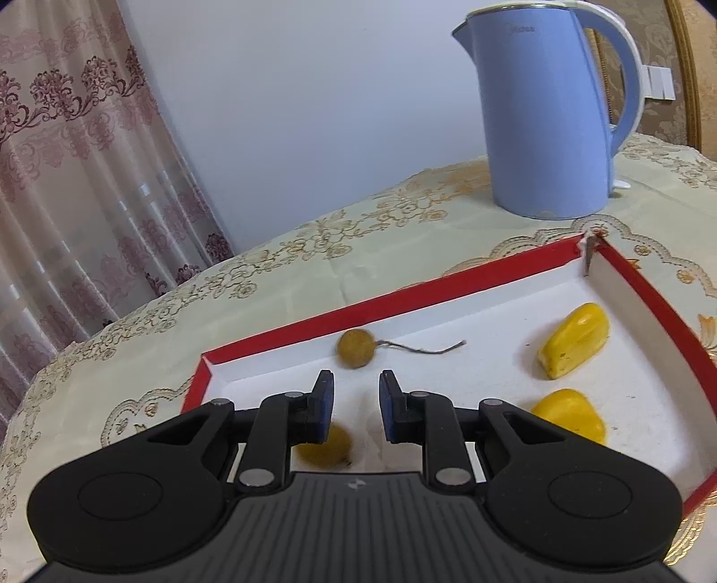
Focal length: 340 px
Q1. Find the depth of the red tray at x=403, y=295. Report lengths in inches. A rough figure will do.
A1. Maybe 9 inches.

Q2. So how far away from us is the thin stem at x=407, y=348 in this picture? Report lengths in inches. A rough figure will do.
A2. 9 inches.

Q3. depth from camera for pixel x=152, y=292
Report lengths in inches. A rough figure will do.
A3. The camera is 36 inches from pixel x=152, y=292.

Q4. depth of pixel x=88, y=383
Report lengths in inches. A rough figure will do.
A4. It's about 13 inches away.

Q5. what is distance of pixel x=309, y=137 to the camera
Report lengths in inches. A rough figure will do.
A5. Roughly 37 inches.

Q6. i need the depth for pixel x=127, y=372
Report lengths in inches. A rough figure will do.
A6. 13 inches.

